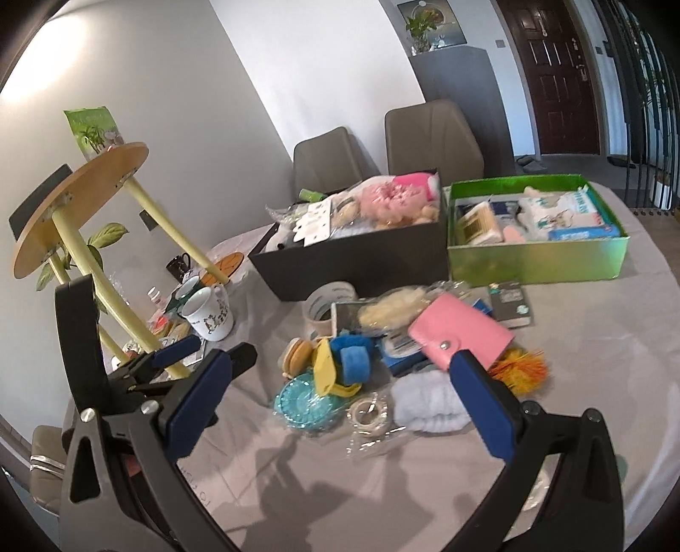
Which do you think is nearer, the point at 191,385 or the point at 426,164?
the point at 191,385

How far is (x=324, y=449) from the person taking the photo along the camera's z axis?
23.8 cm

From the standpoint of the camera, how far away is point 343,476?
20.7 centimetres

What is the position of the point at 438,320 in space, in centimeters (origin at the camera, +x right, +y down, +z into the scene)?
(10.4, 4.8, 26.3)

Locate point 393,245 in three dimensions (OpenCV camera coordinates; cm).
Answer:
(6.6, -3.9, 32.3)

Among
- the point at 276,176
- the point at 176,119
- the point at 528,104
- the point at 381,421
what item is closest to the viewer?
the point at 381,421

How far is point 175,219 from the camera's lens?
0.878 meters

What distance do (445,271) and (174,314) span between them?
2.112ft

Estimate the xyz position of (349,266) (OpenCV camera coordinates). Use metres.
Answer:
(0.011, -0.014, 0.371)

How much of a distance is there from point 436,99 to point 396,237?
1.129 meters

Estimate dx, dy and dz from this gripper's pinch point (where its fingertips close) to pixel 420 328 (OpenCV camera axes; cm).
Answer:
(8.5, 2.0, 13.9)

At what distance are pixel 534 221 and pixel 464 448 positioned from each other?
0.301m

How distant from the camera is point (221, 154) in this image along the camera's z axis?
3.504 feet

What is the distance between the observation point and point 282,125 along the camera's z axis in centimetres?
136.6

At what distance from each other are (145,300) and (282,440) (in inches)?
31.26

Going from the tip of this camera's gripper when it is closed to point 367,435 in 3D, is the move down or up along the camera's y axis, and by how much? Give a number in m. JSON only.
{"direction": "down", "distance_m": 0.126}

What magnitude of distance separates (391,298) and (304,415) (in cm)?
16.7

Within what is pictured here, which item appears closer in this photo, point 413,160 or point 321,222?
point 321,222

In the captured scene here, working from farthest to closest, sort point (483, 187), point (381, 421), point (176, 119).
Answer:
point (176, 119) > point (483, 187) > point (381, 421)

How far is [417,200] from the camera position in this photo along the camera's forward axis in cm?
32.4

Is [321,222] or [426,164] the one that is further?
[426,164]

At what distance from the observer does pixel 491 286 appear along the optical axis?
11.48 inches

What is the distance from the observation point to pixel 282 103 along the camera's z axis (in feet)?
4.169

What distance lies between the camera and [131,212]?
0.701m

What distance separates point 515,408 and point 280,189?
154.1 cm

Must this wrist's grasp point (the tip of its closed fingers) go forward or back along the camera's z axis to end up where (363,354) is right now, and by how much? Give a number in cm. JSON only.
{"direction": "forward", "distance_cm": 14.7}

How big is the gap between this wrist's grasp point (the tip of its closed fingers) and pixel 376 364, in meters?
0.194
